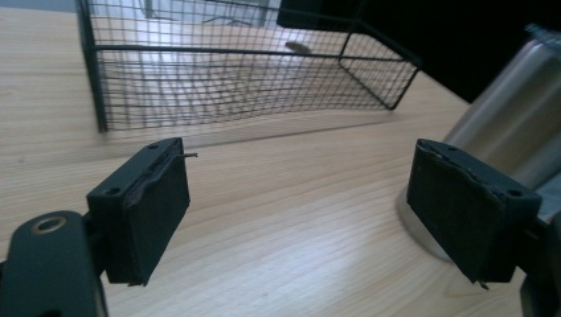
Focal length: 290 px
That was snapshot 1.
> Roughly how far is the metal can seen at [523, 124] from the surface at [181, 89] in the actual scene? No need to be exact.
They're about 32 cm apart.
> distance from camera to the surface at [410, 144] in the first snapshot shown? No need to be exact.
It's roughly 38 cm from the lens.
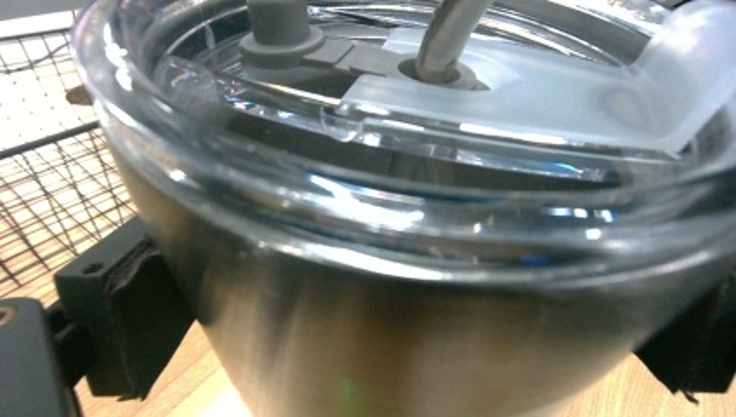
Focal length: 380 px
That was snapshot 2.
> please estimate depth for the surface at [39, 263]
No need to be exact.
Around 22 cm.
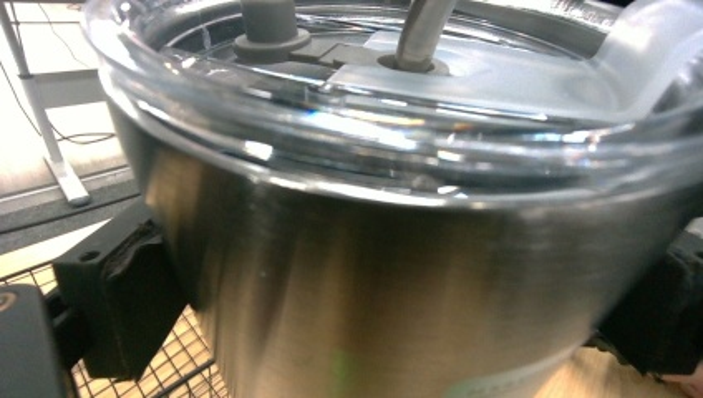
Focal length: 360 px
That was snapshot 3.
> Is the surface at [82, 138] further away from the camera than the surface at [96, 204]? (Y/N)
Y
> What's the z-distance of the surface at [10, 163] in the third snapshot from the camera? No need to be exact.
157 cm, roughly.
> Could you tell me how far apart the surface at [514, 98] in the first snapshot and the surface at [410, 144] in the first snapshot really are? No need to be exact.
Approximately 20 cm.
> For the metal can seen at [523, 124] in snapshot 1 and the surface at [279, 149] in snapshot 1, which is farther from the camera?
I'd go with the surface at [279, 149] in snapshot 1.
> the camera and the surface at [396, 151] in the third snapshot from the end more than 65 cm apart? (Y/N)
N
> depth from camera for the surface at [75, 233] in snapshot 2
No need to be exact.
23 cm from the camera.
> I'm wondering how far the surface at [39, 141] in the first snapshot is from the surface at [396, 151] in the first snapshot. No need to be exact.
37 cm
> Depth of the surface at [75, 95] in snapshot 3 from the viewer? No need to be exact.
I'd estimate 158 cm.
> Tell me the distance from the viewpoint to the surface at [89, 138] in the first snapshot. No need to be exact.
Around 26 cm.
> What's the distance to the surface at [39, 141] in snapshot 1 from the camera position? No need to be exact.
24 cm or so.
